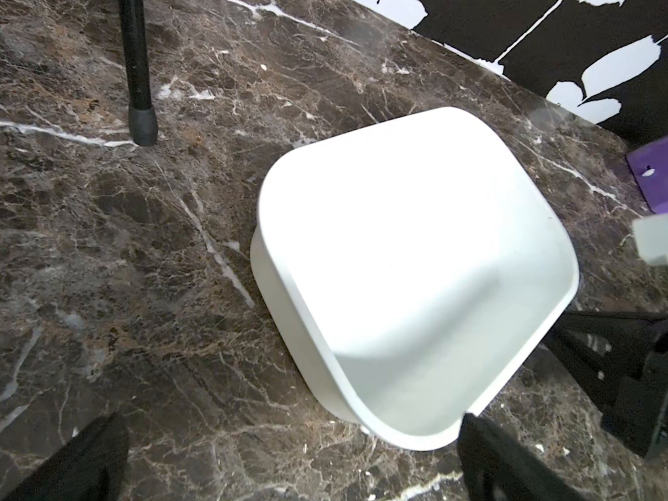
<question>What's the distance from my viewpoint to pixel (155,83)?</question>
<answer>Approx. 9.6 inches.</answer>
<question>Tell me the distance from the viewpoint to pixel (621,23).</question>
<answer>Approx. 19.2 inches.</answer>
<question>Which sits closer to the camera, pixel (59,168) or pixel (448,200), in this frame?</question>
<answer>Pixel (59,168).</answer>
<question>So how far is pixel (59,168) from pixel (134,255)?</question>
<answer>Approx. 2.7 inches.</answer>
